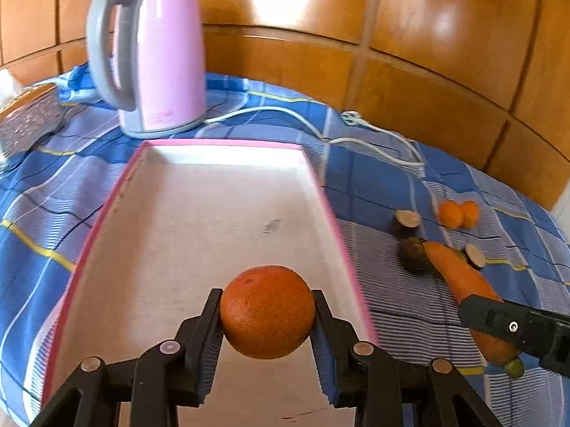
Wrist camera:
### When painting this scene from back to front, would the orange @ (266, 306) be painted after the carrot?
Yes.

### If a detector's box slid from the orange @ (266, 306) onto the carrot by mistake, did it slide left or right?
Right.

### Which has fewer pixel columns between it and the image's right edge: the carrot or the orange @ (266, 306)?
The carrot.

### In a nearest-first ordering of the orange @ (266, 306) and the carrot by distance from the camera, would placing the carrot first be wrong or correct?
Wrong.

